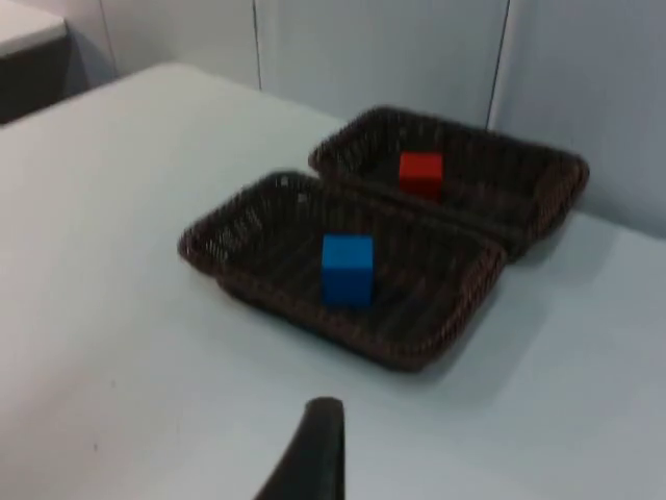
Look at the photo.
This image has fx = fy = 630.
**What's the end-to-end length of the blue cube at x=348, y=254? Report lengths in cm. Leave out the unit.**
6.9

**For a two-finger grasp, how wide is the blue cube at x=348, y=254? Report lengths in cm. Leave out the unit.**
4.8

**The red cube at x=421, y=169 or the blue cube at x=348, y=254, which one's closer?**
blue cube

